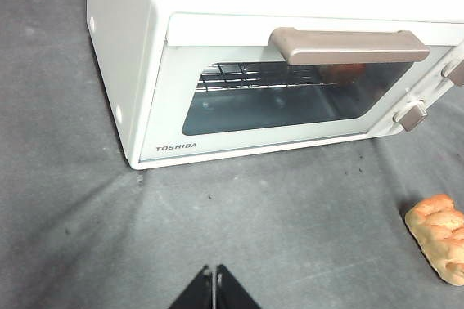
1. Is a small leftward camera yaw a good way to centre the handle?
no
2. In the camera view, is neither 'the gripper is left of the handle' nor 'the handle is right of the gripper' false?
yes
